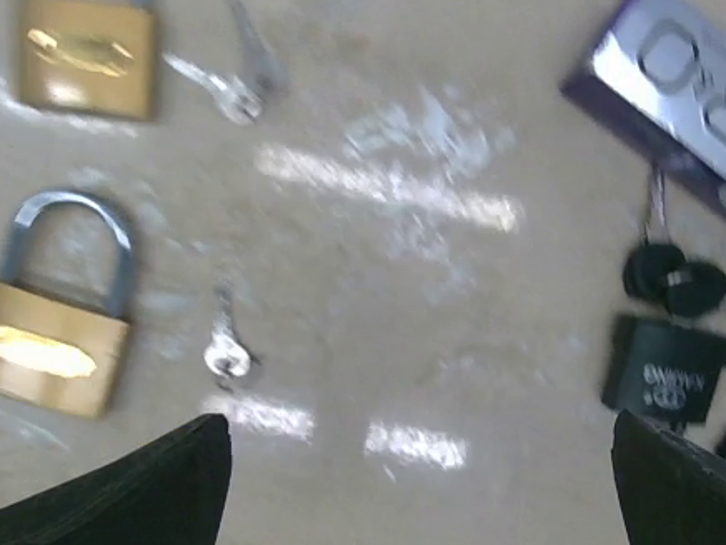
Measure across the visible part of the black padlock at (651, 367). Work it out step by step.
Real size: about 5.3 cm
Endpoints: (611, 357), (716, 384)
Apparent size = sqrt((716 - 611)^2 + (384 - 357)^2) = 108 px
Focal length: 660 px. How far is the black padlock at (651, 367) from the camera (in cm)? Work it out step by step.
Depth = focal length * real size / apparent size = 660 * 5.3 / 108 = 32.4 cm
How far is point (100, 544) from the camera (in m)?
0.089
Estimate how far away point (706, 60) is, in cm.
27.7
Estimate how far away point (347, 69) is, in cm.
30.3
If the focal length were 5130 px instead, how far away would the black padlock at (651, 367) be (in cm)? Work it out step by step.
Depth = focal length * real size / apparent size = 5130 * 5.3 / 108 = 251.8 cm
